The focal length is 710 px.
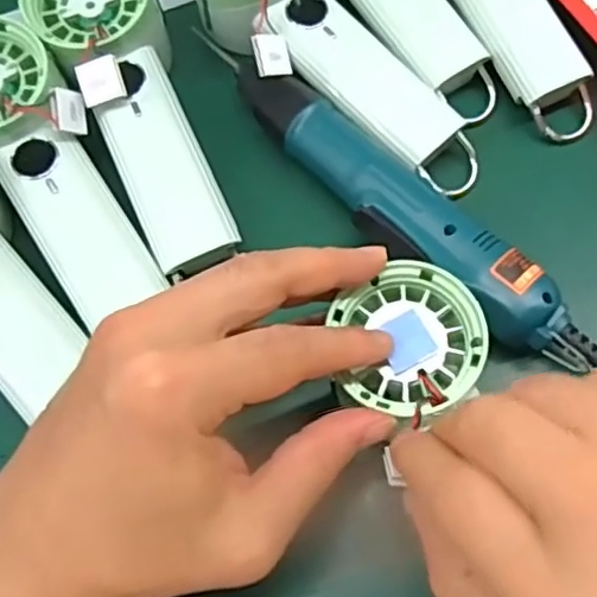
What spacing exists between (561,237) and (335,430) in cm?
18.0

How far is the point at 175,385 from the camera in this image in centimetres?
20.8

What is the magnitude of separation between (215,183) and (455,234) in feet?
0.40

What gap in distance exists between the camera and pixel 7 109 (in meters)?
0.34

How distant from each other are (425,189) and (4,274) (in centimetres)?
19.6

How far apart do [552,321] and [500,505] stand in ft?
0.45

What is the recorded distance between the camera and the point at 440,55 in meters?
0.36

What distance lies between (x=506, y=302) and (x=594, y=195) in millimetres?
100

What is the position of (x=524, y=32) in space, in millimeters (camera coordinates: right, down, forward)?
(119, -140, 359)

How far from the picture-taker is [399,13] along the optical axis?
0.37 meters

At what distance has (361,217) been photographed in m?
0.33

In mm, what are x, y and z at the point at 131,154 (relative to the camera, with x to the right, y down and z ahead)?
(-81, -71, 349)

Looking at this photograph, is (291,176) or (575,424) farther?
(291,176)

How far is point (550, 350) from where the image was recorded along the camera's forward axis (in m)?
0.31

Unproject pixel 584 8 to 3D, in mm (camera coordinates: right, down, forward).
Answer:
(152, -154, 360)

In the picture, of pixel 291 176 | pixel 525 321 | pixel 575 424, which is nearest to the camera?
pixel 575 424

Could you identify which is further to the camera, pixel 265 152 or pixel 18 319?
pixel 265 152

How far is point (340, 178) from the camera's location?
33.7cm

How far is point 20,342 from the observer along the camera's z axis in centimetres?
32.2

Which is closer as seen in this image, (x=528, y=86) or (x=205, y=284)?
(x=205, y=284)

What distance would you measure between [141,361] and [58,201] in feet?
0.52

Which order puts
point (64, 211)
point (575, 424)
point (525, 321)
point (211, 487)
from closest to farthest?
1. point (575, 424)
2. point (211, 487)
3. point (525, 321)
4. point (64, 211)

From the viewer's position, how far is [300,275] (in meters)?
0.26
